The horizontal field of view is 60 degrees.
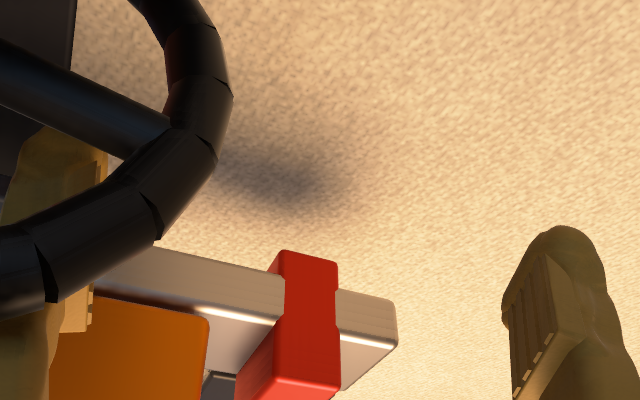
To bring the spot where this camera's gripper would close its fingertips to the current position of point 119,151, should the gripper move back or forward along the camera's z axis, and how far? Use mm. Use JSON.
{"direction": "back", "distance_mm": 46}

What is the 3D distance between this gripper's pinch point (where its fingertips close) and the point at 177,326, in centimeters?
15.9

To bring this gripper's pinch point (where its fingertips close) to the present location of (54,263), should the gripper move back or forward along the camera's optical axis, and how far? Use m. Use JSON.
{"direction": "back", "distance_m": 0.067}

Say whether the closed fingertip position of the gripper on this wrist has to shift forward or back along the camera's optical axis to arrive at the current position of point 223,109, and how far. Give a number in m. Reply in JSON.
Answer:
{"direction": "back", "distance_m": 0.037}

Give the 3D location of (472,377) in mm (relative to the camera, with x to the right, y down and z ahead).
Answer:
(184, 214, 665)

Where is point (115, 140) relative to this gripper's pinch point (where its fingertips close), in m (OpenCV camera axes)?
(-0.033, -0.015, -0.047)

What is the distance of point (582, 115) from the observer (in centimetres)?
35.3

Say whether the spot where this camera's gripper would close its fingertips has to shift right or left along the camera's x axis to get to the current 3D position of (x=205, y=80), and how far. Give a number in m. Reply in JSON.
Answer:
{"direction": "left", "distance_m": 0.021}

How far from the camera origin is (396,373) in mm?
655

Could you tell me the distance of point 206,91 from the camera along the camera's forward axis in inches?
3.84

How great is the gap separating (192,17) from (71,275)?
0.061 m

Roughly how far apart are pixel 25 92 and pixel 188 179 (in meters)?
0.029

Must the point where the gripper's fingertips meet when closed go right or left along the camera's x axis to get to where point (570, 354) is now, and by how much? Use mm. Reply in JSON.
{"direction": "right", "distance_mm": 47}

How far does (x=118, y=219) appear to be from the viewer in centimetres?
7.6

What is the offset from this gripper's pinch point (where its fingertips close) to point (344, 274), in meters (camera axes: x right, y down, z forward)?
(0.022, 0.061, 0.357)

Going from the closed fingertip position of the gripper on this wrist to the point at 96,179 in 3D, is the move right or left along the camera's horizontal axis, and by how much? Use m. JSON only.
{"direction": "left", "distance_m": 0.045}

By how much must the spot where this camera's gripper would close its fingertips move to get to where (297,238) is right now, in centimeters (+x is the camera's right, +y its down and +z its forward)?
(-1.9, 2.6, 31.6)

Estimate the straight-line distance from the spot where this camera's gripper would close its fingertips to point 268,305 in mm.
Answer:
182

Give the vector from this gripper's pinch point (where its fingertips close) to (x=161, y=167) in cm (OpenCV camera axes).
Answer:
(-2.4, -1.1, -5.2)
